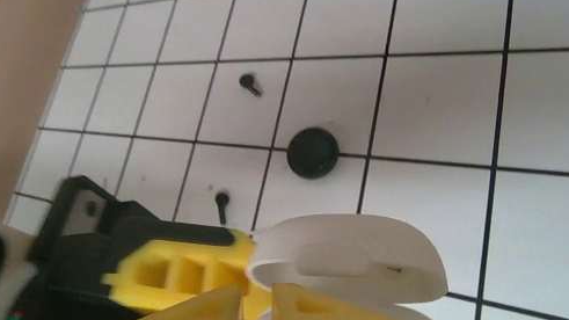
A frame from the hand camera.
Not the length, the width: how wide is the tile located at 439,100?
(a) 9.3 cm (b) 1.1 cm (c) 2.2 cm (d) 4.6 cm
a
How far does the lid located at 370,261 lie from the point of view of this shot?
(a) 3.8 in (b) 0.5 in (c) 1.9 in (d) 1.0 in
a
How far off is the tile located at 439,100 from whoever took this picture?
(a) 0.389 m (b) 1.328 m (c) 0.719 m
a
